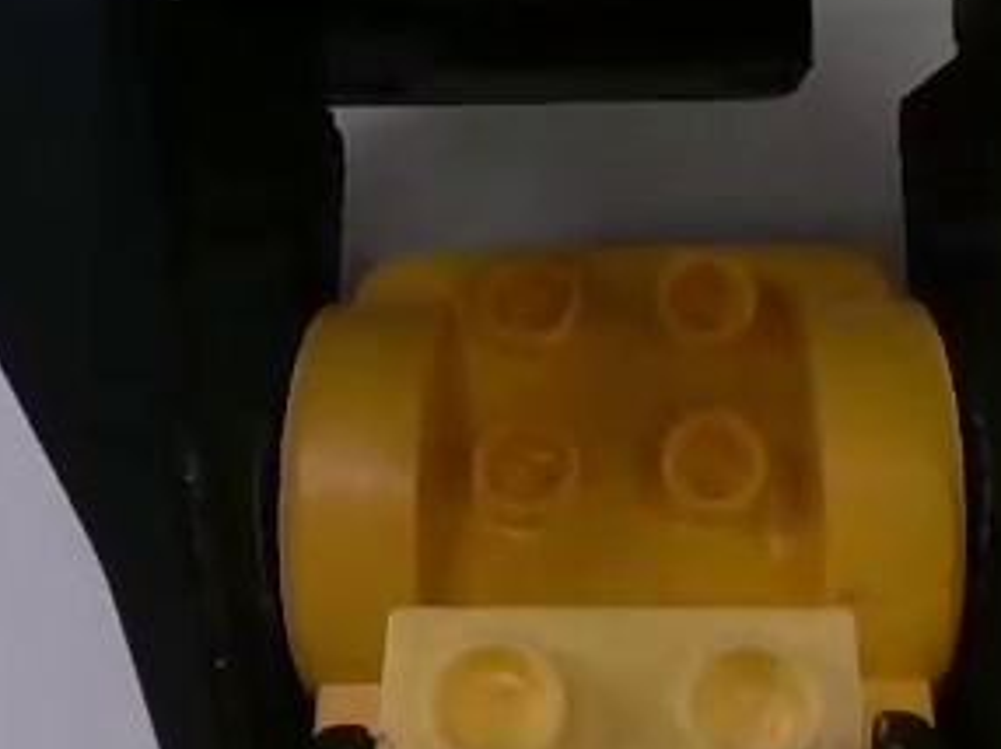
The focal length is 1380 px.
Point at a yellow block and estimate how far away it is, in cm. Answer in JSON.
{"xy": [645, 421], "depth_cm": 10.9}
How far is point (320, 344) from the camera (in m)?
0.109
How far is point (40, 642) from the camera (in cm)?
13.7
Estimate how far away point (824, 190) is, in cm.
15.7
